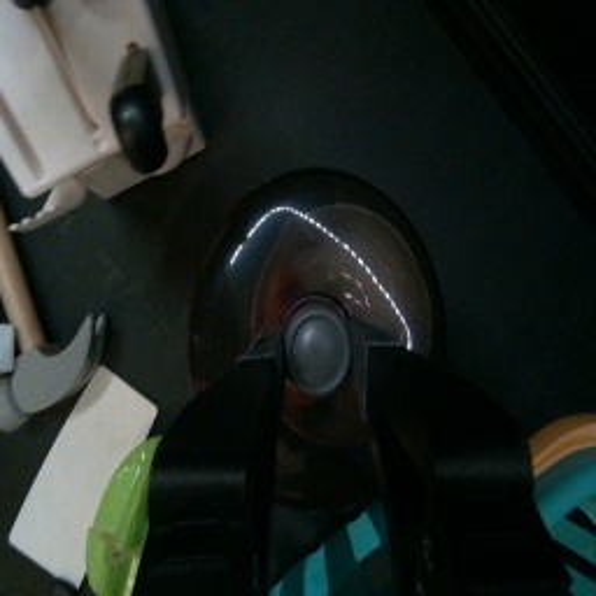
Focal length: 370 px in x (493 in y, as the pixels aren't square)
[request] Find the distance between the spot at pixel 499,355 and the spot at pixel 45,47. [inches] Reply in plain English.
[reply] Straight-line distance, the spot at pixel 499,355 to the spot at pixel 45,47: 11.5 inches.
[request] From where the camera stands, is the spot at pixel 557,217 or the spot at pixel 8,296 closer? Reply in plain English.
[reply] Looking at the spot at pixel 557,217 and the spot at pixel 8,296, what sits nearer the lens is the spot at pixel 8,296.
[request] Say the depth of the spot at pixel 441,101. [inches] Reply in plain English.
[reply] The z-distance from the camera to the spot at pixel 441,101 is 10.3 inches.
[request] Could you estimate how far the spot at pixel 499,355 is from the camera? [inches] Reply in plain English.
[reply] The image puts the spot at pixel 499,355 at a depth of 10.4 inches.
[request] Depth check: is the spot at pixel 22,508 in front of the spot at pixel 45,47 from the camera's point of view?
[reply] No.
